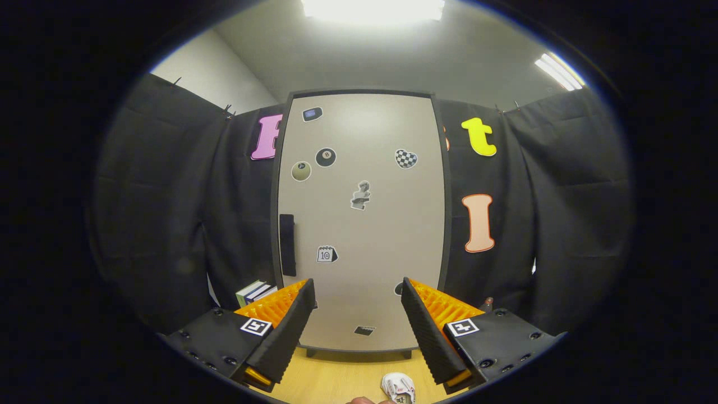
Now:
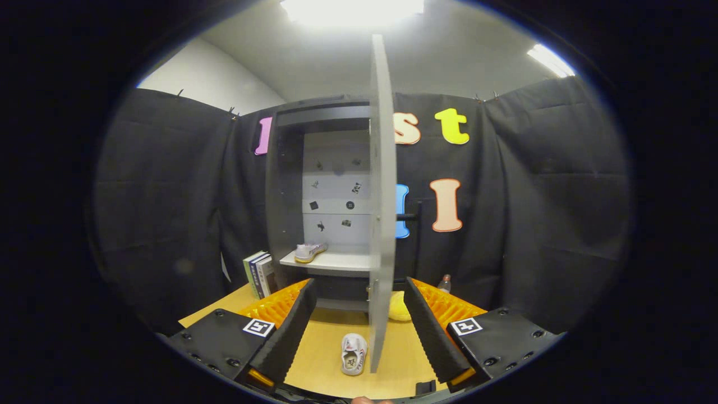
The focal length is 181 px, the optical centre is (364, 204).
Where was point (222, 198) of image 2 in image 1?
[212, 208]
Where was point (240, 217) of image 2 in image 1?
[229, 229]
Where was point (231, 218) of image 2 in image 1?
[220, 229]
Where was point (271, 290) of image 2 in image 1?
hidden
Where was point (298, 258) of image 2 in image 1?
hidden
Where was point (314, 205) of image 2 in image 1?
hidden
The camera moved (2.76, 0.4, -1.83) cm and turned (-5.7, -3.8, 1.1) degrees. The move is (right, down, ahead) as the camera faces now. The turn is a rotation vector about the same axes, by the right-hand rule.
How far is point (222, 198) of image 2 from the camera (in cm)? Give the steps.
In image 1: (212, 208)
Lens distortion: too large to triangulate
Depth by eye ≈ 88.3 cm
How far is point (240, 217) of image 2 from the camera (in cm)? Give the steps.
In image 1: (229, 229)
Lens distortion: too large to triangulate
Depth by eye ≈ 89.2 cm
